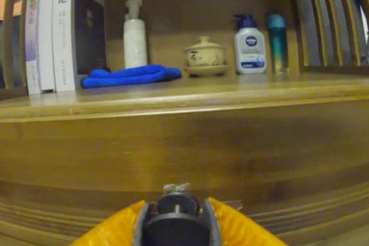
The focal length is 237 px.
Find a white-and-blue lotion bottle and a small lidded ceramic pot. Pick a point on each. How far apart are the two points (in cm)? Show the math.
White-and-blue lotion bottle: pixel (249, 45), depth ~ 43.2 cm
Small lidded ceramic pot: pixel (205, 55), depth ~ 41.2 cm
Offset across the image ~ 9.5 cm
Depth offset = 43.2 - 41.2 = 2.0 cm
Total distance = sqrt(offset across the image**2 + depth offset**2) = sqrt(9.5**2 + 2.0**2) = 9.7 cm
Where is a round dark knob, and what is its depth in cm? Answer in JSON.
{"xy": [176, 230], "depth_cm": 10.3}
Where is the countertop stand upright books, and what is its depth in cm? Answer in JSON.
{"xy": [68, 26], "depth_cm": 33.0}
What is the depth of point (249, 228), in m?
0.101
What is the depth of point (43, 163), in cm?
14.5
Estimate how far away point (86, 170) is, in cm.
14.5
